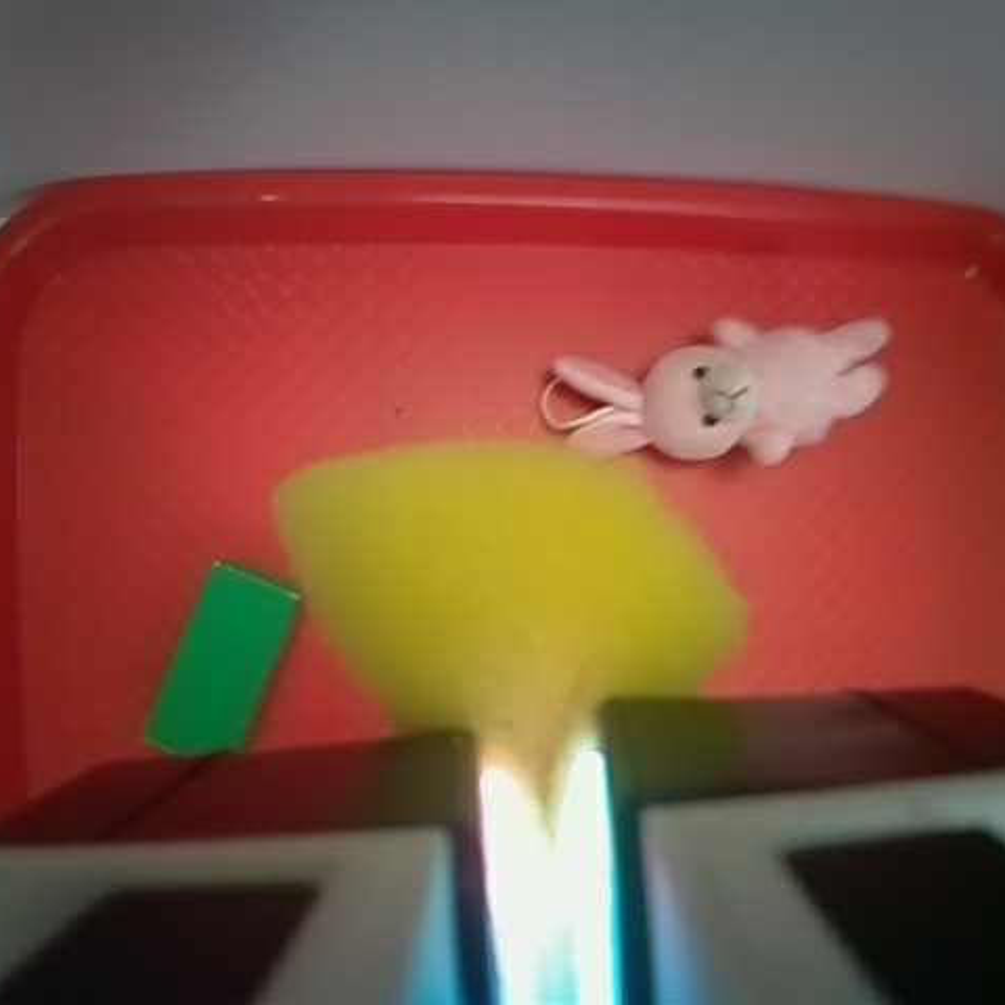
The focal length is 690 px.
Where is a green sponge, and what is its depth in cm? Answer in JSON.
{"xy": [237, 633], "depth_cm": 21.3}
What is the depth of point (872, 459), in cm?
25.3
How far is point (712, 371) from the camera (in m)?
0.211
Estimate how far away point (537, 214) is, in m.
0.231
